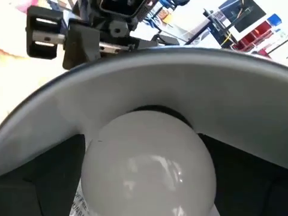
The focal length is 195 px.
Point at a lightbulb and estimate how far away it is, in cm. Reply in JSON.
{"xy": [148, 162], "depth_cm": 7.2}
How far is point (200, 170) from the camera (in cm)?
7.3
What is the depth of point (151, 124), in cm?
7.9
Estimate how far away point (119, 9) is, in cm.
20.5
